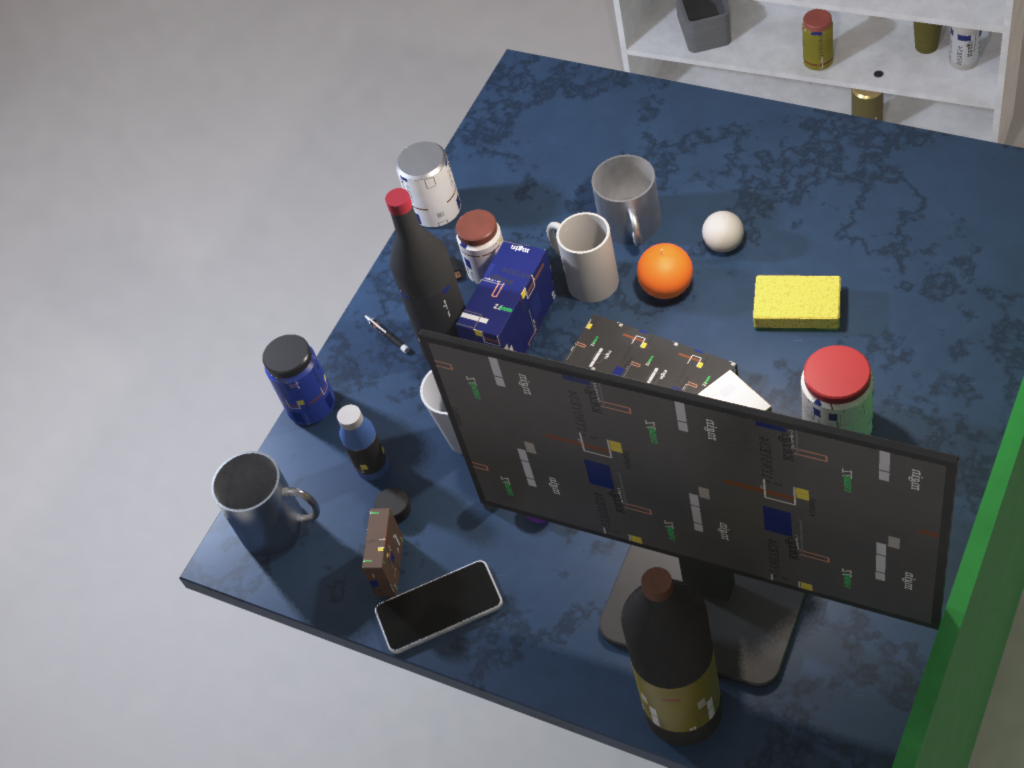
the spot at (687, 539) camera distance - 5.5 ft.
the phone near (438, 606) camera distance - 6.1 ft.
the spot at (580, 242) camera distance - 6.9 ft.
